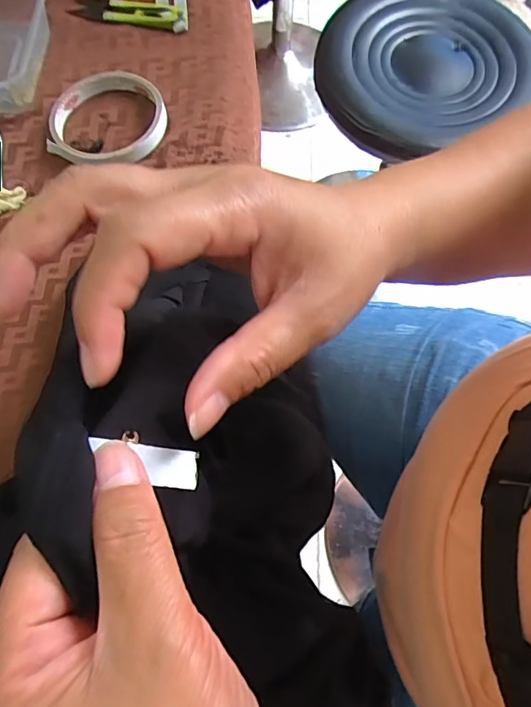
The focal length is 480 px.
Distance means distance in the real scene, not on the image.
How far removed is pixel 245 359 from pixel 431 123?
63.2 cm

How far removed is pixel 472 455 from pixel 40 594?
22.0cm

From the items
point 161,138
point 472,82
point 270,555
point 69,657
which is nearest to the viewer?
point 69,657

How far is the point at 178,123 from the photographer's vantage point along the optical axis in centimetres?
36.5

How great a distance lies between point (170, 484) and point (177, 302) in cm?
6.2

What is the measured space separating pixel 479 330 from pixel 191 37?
0.352 metres

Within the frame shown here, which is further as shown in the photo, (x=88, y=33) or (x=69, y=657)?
(x=88, y=33)

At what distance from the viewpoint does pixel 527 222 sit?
24.9 cm

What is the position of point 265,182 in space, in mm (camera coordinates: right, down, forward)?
(0, -53, 148)

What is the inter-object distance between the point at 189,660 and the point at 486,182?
22.9 cm

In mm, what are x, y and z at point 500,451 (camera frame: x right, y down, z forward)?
(125, 52, 256)

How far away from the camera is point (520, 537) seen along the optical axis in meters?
0.222

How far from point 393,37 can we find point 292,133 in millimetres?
559

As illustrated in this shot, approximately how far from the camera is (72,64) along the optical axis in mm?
388

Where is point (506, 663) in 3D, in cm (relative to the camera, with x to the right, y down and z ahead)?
(10.8, 13.9, 21.6)

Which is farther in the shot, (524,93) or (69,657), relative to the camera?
(524,93)

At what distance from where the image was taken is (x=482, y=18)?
2.292 feet

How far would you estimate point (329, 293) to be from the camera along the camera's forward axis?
16.1 cm

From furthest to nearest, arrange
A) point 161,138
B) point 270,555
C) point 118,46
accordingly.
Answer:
point 118,46 > point 161,138 > point 270,555

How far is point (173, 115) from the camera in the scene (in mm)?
371

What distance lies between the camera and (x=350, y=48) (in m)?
0.679

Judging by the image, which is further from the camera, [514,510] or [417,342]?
[417,342]

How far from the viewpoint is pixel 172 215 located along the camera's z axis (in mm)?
135
